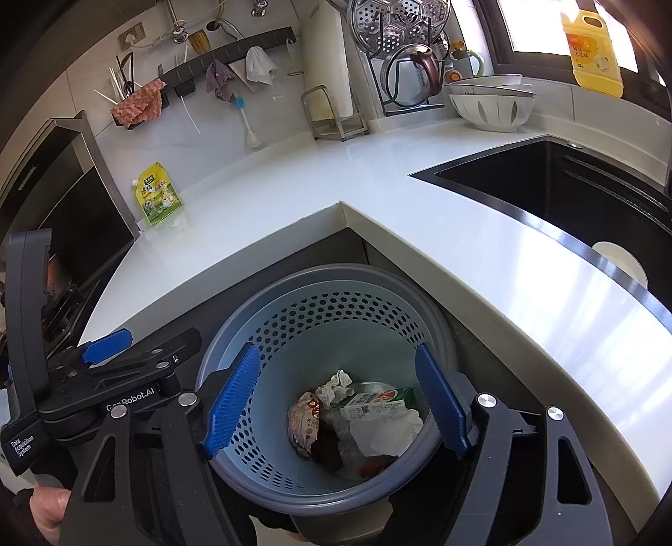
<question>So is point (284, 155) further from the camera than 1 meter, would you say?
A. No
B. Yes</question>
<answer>A</answer>
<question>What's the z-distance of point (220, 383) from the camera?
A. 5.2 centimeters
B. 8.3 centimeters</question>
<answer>B</answer>
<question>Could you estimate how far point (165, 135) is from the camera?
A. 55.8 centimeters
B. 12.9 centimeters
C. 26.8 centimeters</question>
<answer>A</answer>
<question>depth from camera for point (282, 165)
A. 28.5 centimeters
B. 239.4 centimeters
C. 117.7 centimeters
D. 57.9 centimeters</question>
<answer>D</answer>
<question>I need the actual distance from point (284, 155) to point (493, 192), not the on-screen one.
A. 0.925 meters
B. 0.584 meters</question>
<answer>B</answer>
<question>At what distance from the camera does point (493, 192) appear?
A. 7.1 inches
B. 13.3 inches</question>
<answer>B</answer>
